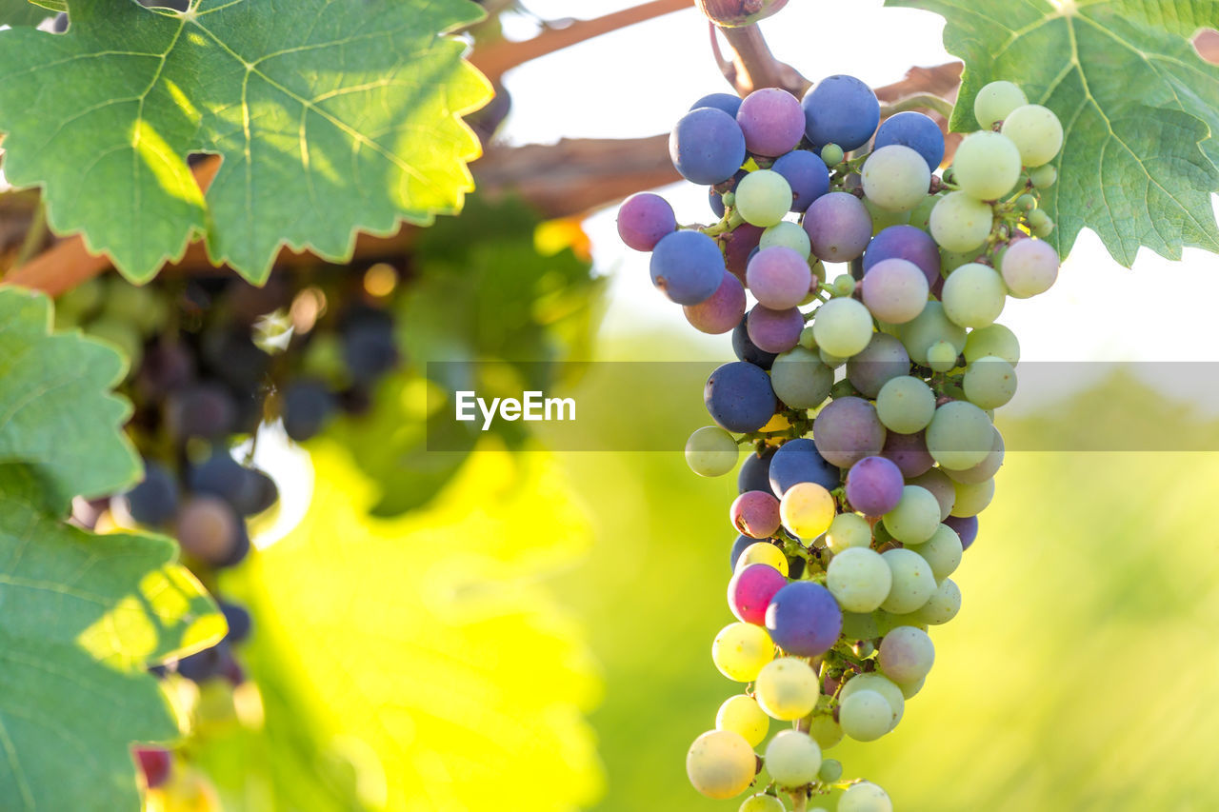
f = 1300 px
Which is of larger size, the grape cluster at (x=844, y=393) or the purple grape at (x=905, y=250)? the grape cluster
Could you tell me the width of the unripe green grape at (x=987, y=165) in metres? 0.012 m
Quick check: width of the yellow-green grape at (x=721, y=764) in metres? 0.012 m
distance from camera to the grape cluster at (x=844, y=393) in metres? 0.250 m
How far is the purple grape at (x=905, y=250) away from the yellow-green grape at (x=721, y=764) in metres? 0.099 m
What's the z-distance of the yellow-green grape at (x=721, y=764) from the camera in metres? 0.223 m
